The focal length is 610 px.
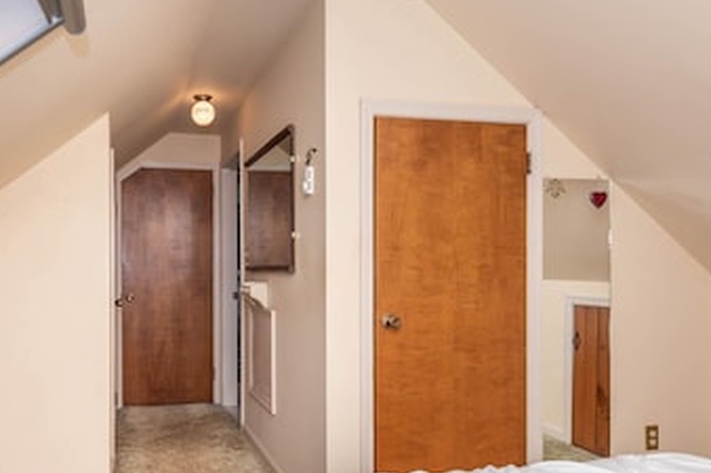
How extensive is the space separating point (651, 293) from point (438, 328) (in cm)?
117

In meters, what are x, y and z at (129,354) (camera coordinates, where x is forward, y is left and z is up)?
(4.85, 1.89, -0.98)

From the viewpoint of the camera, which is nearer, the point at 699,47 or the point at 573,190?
the point at 699,47

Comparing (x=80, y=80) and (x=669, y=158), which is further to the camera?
(x=669, y=158)

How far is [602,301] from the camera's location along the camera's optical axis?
10.6ft

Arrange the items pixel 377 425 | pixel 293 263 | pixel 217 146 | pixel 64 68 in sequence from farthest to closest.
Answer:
1. pixel 217 146
2. pixel 293 263
3. pixel 377 425
4. pixel 64 68

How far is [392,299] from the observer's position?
2.76 meters

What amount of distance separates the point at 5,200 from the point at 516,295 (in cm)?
251

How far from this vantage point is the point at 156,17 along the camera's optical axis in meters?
2.40

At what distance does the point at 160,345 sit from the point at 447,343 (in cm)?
296

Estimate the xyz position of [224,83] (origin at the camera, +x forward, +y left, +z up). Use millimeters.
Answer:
(3858, 861, 987)

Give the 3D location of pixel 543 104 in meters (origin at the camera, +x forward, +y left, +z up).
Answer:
(3.03, -0.84, 0.61)

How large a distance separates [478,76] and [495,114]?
19 cm

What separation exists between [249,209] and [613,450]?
7.99 ft

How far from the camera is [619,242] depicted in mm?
3265

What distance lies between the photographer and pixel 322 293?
2.74 meters

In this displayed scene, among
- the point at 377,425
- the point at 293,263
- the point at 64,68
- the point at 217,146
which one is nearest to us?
the point at 64,68

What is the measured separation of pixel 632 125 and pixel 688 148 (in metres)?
0.22

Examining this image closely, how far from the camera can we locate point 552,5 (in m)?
2.48

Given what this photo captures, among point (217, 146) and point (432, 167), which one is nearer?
point (432, 167)

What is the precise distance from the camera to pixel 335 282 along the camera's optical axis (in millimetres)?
2704

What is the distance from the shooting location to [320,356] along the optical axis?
2745 millimetres

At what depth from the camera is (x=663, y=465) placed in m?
1.88
